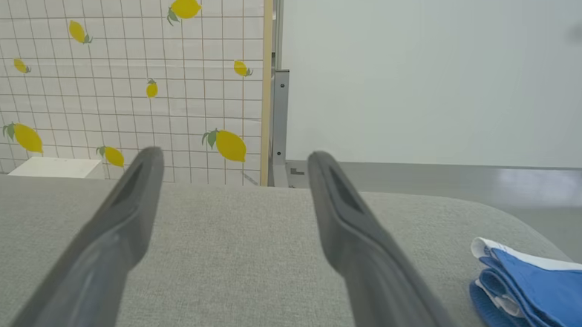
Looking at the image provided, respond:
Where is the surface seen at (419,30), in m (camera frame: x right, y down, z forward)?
(0.343, -0.360, 1.037)

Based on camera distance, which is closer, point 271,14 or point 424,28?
point 271,14

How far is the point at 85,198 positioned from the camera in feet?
1.396

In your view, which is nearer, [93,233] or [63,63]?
[93,233]

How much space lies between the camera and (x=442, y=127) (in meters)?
1.167

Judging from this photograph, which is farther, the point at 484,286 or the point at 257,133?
the point at 257,133

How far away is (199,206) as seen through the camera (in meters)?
0.429

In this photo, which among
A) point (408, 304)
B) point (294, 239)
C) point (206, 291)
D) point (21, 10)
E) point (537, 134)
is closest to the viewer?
point (408, 304)

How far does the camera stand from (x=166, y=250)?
347 mm

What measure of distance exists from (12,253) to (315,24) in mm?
899

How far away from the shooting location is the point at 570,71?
111.4 cm

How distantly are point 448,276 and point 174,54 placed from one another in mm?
754

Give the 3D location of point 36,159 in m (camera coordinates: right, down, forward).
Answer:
(-0.736, -0.004, 0.961)

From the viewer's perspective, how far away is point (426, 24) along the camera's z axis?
3.377ft

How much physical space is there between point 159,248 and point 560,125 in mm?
1235

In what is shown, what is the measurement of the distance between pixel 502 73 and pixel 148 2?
38.22 inches

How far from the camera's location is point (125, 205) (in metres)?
0.082

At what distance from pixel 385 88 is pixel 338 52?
174mm

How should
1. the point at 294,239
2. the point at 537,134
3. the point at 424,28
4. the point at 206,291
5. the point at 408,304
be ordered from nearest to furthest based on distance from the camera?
the point at 408,304
the point at 206,291
the point at 294,239
the point at 424,28
the point at 537,134

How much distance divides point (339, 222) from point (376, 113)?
1086mm

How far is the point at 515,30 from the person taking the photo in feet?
3.455

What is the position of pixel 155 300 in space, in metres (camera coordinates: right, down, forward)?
(-0.109, 0.111, 0.293)

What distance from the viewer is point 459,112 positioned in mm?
1148
